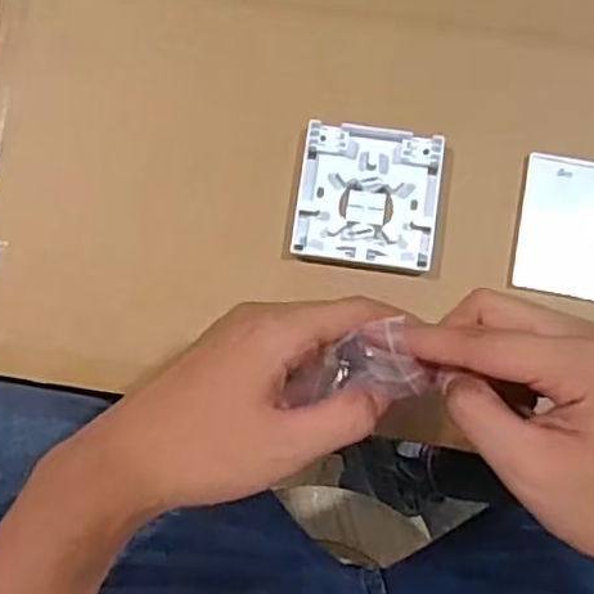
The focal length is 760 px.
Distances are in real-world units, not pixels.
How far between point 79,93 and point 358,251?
21.6cm

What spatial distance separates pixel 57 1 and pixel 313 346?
12.72 inches

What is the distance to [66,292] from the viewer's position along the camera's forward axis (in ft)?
1.614

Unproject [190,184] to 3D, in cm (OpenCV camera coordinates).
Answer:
(-7.0, -7.5, 49.9)

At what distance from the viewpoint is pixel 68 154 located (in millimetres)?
500

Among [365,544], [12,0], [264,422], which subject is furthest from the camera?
[365,544]

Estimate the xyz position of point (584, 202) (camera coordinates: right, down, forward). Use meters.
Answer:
(0.180, -0.060, 0.475)

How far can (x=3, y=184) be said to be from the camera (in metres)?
0.498

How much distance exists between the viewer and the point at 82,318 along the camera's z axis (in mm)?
489

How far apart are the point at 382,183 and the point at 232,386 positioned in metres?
0.202

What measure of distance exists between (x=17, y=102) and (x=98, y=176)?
0.248 ft

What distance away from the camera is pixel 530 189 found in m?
0.478

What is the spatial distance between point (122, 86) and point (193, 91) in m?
0.047

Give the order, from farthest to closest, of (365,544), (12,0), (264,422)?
1. (365,544)
2. (12,0)
3. (264,422)

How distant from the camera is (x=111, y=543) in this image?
0.323m

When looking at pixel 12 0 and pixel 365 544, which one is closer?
pixel 12 0

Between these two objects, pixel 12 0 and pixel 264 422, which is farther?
pixel 12 0

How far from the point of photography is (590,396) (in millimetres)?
301

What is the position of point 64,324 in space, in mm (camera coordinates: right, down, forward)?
(-148, 17, 488)

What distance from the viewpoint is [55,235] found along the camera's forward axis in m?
0.497

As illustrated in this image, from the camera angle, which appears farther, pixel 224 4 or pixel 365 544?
pixel 365 544

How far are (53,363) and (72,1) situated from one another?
9.56 inches

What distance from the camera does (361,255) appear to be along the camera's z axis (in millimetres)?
472
